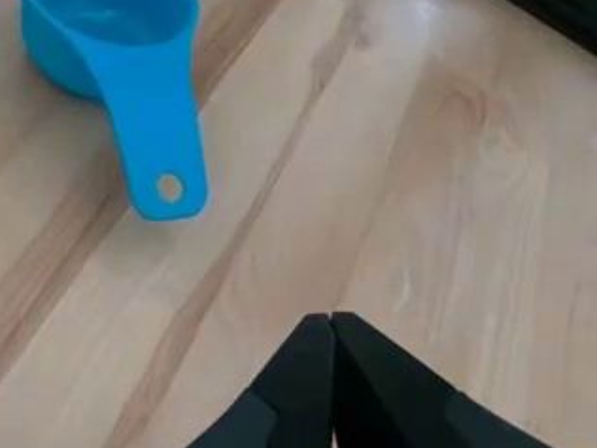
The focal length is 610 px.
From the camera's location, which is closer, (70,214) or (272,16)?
(70,214)

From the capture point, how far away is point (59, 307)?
200mm

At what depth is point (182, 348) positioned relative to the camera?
210 mm

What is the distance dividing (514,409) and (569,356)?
0.049 metres

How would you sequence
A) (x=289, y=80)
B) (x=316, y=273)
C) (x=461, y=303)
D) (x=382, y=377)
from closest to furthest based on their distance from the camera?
(x=382, y=377) < (x=316, y=273) < (x=461, y=303) < (x=289, y=80)

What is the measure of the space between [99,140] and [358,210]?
0.118 meters

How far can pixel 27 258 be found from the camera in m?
0.205

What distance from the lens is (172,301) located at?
219 millimetres

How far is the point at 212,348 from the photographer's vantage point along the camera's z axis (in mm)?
215

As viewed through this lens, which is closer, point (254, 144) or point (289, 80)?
point (254, 144)

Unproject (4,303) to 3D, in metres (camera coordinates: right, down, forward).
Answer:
(-0.096, 0.026, 0.194)

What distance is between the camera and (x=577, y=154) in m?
0.385

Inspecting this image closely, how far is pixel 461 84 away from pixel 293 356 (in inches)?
12.79

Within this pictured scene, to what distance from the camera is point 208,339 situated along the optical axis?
0.216 metres

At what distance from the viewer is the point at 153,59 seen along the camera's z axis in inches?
8.91

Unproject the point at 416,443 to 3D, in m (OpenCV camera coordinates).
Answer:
(0.012, 0.022, 0.062)

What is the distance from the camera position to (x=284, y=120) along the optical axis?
11.64 inches

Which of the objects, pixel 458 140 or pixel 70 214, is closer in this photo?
pixel 70 214

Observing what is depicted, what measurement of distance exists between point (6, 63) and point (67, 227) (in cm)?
8.3

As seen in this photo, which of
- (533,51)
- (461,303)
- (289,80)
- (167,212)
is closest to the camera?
(167,212)

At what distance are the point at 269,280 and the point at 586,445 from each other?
15.2 cm

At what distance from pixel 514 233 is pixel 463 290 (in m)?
0.057

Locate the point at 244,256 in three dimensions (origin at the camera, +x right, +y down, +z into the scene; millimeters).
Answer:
(-22, 13, 243)
